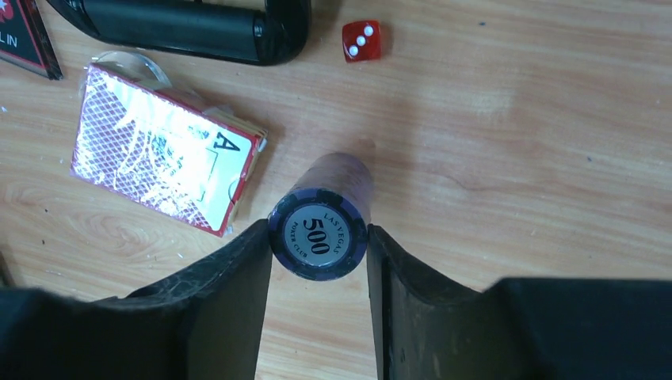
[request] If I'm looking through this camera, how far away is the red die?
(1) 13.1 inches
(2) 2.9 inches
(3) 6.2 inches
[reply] (3)
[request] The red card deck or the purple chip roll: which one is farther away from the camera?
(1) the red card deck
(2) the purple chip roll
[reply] (1)
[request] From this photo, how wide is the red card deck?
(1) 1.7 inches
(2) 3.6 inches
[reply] (2)
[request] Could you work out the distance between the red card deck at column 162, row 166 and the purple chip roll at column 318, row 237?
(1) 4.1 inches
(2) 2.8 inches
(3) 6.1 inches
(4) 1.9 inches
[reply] (1)
